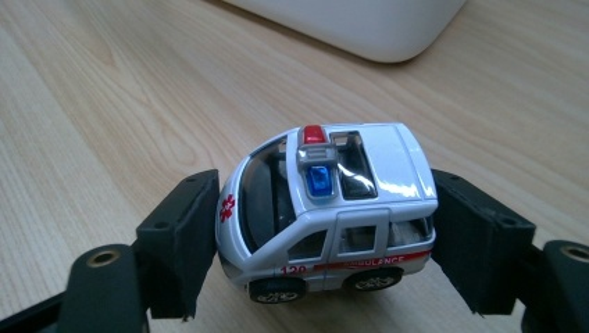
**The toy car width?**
~59mm.

